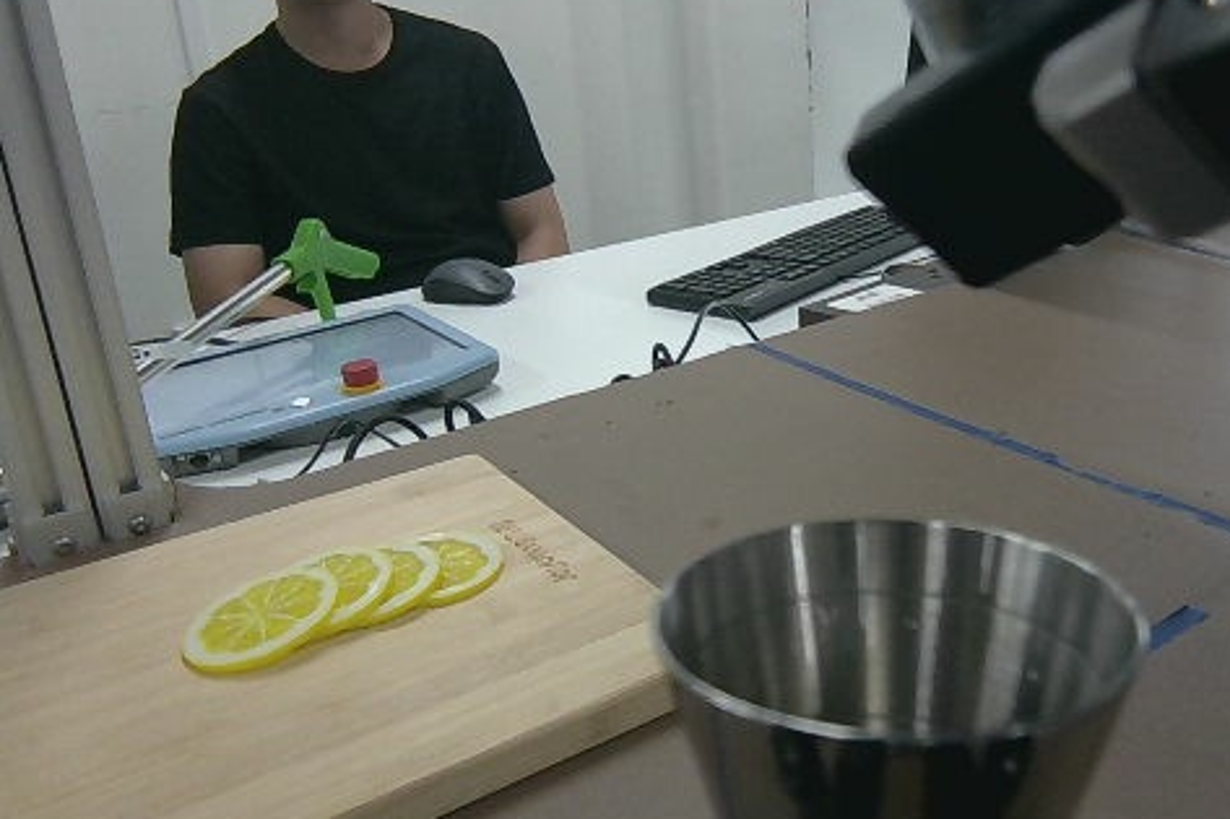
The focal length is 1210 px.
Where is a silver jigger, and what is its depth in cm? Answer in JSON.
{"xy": [901, 690], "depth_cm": 18.0}
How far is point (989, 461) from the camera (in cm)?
63.0
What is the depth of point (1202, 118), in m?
0.08
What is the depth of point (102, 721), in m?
0.42
